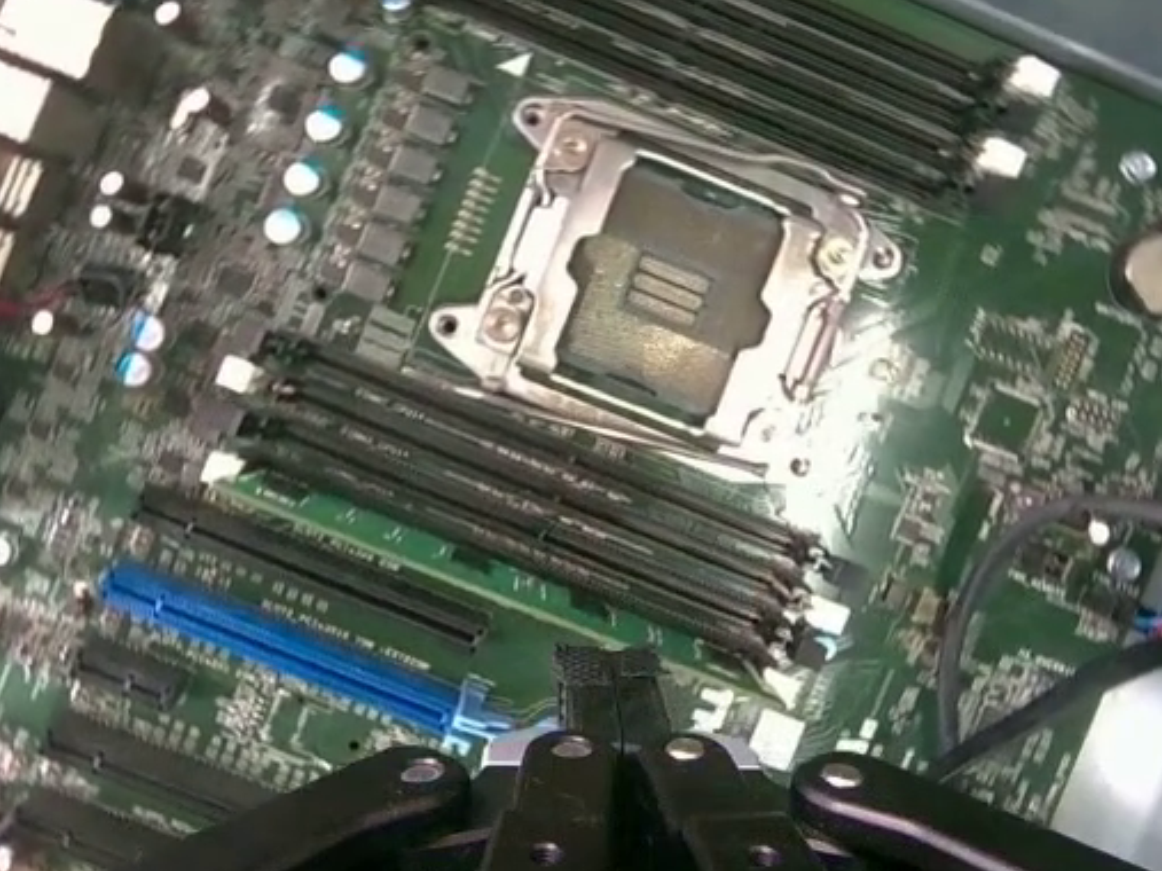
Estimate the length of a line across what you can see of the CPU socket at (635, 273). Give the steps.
Actual size ≈ 8.4 cm
Edge pixels: (511, 223), (827, 352)
Size in the image = √((827 − 511)² + (352 − 223)²) = 341 px
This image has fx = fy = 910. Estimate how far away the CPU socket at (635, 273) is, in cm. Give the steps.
Distance from the camera = focal length × actual size / size in the image = 910 × 8.4 / 341 = 22.4 cm
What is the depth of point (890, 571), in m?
0.227
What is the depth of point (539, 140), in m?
0.222
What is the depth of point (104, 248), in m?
0.222
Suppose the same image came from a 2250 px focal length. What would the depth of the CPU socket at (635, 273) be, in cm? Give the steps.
Distance from the camera = focal length × actual size / size in the image = 2250 × 8.4 / 341 = 55.4 cm
